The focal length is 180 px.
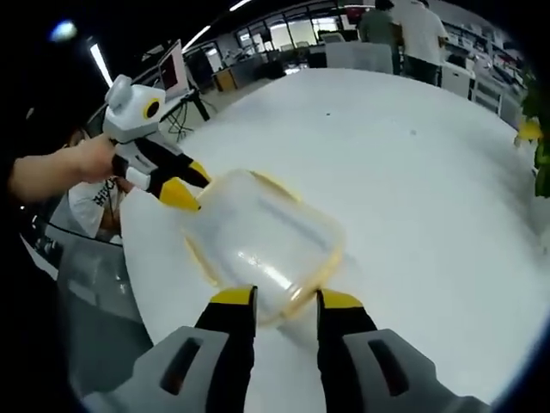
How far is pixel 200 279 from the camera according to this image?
8.98 inches

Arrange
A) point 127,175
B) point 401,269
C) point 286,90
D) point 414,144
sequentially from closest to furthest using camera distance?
point 127,175 < point 401,269 < point 414,144 < point 286,90

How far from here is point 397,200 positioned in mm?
218

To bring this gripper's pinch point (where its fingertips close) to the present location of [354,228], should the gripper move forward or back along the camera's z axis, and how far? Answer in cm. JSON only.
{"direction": "forward", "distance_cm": 8.8}

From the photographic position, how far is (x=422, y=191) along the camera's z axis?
212mm

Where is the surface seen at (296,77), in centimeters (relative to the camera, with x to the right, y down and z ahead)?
(7.3, -67.1, 75.3)

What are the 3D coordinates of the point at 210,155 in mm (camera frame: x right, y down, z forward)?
(-184, -141, 435)

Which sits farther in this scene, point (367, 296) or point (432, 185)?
point (432, 185)

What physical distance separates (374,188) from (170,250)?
0.351 metres

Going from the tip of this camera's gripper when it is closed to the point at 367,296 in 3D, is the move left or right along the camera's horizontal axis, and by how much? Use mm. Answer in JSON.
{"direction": "right", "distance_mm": 80}

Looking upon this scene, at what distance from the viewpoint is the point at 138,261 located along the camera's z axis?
0.927ft

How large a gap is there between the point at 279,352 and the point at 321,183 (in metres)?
0.236

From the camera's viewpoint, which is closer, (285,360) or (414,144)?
(285,360)

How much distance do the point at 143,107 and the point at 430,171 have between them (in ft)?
1.380

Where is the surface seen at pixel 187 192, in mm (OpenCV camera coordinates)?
(-102, -19, 179)

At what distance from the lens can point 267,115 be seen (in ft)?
1.610

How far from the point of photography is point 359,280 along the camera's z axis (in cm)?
17.6

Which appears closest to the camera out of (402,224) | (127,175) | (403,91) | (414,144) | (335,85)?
(127,175)

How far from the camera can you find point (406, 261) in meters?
0.169

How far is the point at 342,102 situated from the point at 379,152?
0.258 metres

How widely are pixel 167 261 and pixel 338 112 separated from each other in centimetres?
50.3

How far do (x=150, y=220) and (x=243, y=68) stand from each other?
5.336 m

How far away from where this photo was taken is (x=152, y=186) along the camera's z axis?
15.8 cm

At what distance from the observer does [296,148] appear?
345 millimetres

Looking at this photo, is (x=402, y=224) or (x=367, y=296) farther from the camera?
(x=402, y=224)

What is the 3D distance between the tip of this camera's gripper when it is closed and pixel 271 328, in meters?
0.089

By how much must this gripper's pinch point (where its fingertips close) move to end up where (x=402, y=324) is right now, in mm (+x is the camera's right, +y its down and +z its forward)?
(115, 65, 3)
